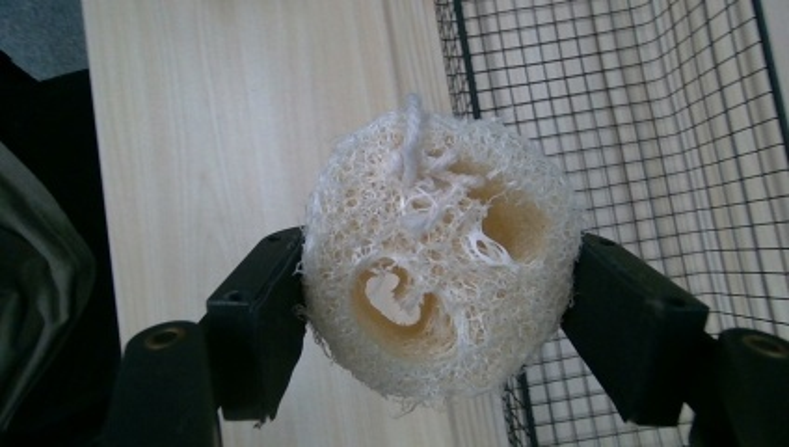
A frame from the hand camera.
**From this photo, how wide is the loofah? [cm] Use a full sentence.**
For the loofah, the width is 4.9 centimeters.

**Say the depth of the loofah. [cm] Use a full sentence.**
The photo places the loofah at a depth of 6.7 centimeters.

